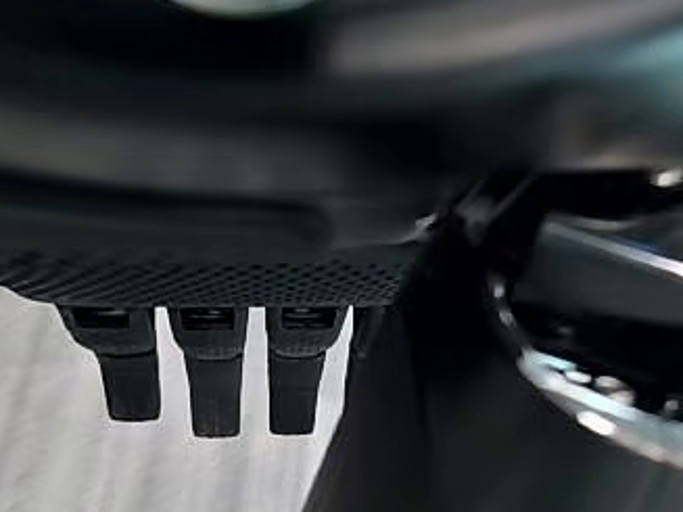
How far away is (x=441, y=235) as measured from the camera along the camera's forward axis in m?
0.071

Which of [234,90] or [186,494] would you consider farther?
[186,494]

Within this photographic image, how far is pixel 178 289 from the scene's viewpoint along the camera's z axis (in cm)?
8.6

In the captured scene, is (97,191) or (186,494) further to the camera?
(186,494)

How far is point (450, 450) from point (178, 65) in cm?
4.3

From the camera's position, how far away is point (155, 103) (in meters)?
0.053

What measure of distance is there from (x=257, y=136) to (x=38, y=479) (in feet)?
2.105

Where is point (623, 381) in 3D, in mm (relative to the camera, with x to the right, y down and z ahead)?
(30, 13, 69)

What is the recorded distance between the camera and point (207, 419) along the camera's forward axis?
0.163m

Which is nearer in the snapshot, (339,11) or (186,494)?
(339,11)

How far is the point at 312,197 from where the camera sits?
0.059 meters

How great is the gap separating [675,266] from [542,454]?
0.023 m

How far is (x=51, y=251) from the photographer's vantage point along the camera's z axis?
66mm

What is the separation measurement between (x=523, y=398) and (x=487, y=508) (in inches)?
0.46

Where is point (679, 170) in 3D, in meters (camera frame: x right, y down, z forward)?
(0.032, -0.008, 0.067)

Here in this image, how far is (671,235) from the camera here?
68 mm

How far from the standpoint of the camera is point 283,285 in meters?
0.082

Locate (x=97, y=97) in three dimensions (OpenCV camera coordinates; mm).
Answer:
(-20, -13, 53)

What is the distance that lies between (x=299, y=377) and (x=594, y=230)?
95mm

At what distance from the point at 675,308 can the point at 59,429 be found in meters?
0.649

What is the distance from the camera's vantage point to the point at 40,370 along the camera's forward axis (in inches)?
24.42
